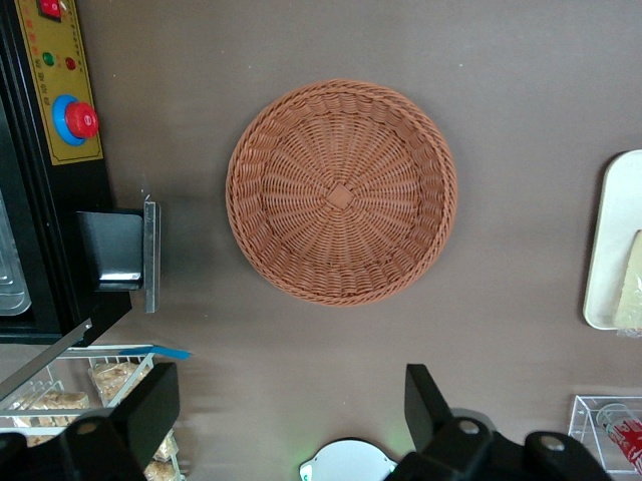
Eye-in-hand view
Which way is the whole basket at x=341, y=191 from the fingertips, left or right, and how far?
Answer:
1.5 in right.
Does the TCP fall short of the whole basket at x=341, y=191 after 20 in along its heading?
Answer:
no
Gripper-frame vertical error to the whole basket at x=341, y=191?
Answer:
A correction of 2.5 in up.
